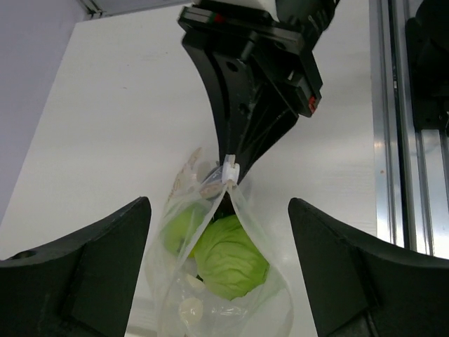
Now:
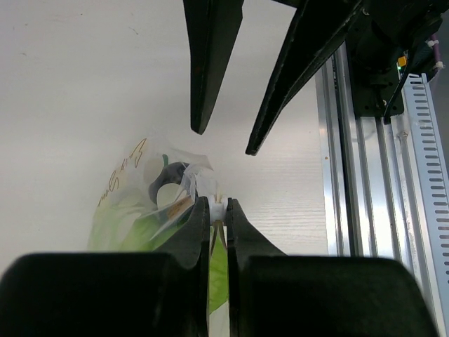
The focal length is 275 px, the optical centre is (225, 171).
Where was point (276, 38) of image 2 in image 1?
[333, 57]
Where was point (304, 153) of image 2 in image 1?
[357, 166]
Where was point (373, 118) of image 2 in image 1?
[436, 130]
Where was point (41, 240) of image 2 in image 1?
hidden
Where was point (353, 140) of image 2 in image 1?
[412, 154]
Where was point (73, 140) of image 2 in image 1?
[156, 153]
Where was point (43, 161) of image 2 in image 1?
[134, 170]
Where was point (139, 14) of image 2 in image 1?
hidden
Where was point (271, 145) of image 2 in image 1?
[324, 158]
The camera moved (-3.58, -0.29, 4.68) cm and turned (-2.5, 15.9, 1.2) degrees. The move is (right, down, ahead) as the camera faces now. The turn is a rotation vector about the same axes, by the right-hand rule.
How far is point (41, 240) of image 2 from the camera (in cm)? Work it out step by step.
Match in image 1: hidden, so can't triangulate
Estimated depth: about 36.5 cm
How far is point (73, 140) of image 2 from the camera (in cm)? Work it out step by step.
Match in image 1: (156, 153)
Lens distortion: small
Without the rotation = (156, 153) rotated by (2.5, -15.9, -1.2) degrees = (65, 140)
Parallax in x = 65 - 73 = -8 px, too small to triangulate
Estimated depth: about 40.5 cm
